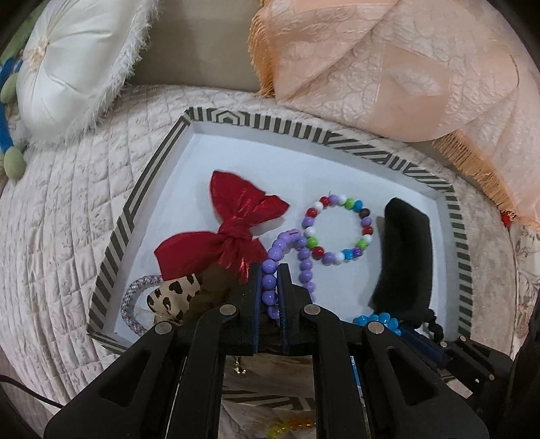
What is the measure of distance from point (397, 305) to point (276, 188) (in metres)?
0.15

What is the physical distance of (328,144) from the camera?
7.69 inches

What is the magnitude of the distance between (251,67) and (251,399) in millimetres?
386

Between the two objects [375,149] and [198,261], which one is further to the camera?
[375,149]

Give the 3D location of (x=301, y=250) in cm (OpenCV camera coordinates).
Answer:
(2.7, 2.3, 16.3)

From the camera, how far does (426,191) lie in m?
0.21

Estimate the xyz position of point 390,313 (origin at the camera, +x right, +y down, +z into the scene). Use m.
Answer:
(0.099, 0.074, 0.134)

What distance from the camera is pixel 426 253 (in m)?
0.14

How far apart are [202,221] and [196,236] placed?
41 millimetres

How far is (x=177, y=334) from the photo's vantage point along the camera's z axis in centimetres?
6.7

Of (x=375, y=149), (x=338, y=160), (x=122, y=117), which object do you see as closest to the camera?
(x=375, y=149)

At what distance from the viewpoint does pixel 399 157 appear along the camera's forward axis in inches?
7.22

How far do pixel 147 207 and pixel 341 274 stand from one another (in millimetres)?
173

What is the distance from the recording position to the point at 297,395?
102 millimetres

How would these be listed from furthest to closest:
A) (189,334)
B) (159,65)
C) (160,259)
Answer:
(159,65) > (160,259) > (189,334)

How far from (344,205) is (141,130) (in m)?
0.26

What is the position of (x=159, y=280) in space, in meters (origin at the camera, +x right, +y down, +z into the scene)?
(-0.083, 0.045, 0.140)

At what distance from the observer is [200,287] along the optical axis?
114mm

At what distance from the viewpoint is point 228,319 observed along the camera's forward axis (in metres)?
0.07

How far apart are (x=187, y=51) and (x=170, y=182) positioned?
26.2cm

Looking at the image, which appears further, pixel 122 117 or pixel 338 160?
pixel 122 117

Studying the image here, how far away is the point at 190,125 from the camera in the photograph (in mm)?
196

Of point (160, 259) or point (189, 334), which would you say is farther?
point (160, 259)
